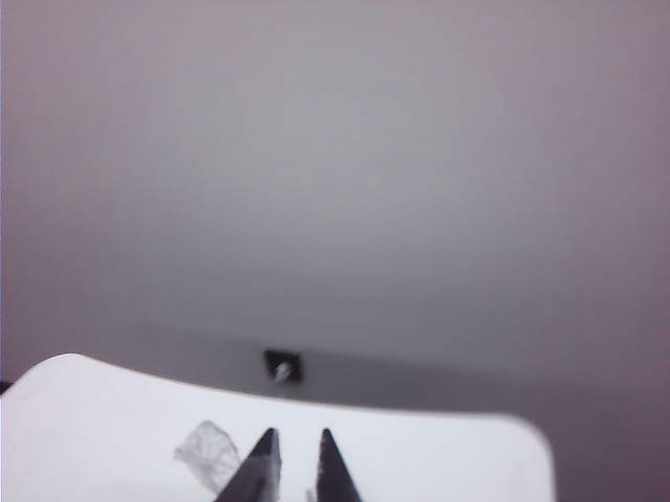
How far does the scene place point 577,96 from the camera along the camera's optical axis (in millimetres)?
647

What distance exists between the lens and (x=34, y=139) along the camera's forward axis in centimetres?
92.4

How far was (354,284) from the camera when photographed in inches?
36.66

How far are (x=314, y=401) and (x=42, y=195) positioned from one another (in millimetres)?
758

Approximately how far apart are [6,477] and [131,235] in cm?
54.3

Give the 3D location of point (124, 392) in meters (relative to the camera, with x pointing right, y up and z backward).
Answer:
(-0.301, -0.199, -0.663)

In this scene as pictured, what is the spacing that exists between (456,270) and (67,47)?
0.760 m

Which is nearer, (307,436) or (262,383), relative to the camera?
(307,436)

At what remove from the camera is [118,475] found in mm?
552

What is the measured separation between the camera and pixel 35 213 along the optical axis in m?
1.041

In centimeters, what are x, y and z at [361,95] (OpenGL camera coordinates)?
(3.1, 23.2, -71.8)

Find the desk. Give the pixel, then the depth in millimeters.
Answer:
(105, 418), 625 millimeters

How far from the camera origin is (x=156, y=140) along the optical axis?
0.859m

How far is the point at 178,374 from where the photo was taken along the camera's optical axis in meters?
1.250

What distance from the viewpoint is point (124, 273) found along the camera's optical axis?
1.080 metres

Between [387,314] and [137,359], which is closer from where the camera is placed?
[387,314]

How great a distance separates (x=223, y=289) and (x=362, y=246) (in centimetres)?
34.8
